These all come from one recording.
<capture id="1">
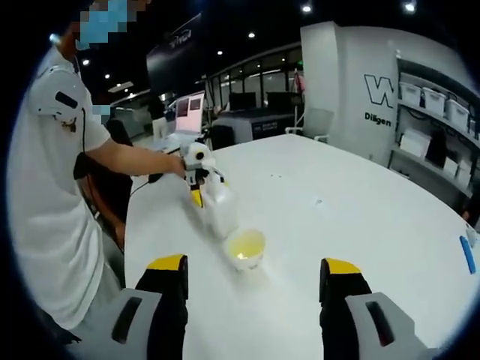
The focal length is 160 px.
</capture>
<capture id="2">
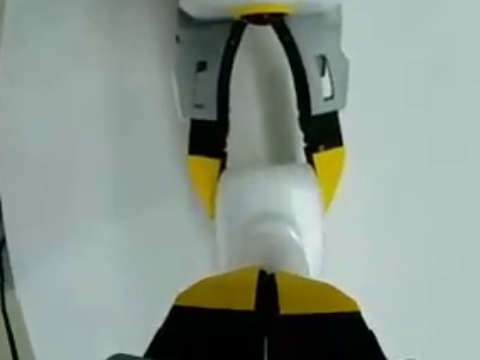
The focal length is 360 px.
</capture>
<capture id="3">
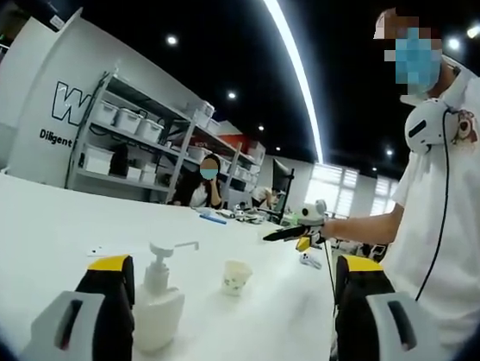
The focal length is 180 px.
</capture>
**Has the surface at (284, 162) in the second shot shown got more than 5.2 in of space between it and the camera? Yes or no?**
Yes

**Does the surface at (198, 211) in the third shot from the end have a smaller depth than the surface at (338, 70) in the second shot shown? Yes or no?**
No

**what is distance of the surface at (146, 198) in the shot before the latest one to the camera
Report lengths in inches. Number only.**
12.9

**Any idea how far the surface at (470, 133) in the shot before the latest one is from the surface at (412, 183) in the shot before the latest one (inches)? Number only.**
3.3

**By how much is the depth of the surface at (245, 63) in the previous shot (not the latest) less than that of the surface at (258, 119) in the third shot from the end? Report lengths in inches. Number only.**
63.3

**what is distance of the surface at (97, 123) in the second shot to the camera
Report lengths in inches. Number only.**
12.9

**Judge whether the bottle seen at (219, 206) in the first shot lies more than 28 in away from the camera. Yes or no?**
No

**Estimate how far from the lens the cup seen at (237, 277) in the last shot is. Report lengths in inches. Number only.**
16.5

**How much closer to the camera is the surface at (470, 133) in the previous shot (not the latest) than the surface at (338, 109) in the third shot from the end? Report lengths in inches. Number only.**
55.6

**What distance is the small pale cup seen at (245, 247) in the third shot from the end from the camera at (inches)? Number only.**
10.6

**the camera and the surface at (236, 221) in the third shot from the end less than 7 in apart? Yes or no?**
No

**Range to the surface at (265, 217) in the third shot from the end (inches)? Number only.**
16.8

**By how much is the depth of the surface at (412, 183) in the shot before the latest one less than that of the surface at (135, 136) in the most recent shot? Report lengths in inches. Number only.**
61.3

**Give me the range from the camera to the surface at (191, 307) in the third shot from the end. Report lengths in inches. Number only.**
8.5

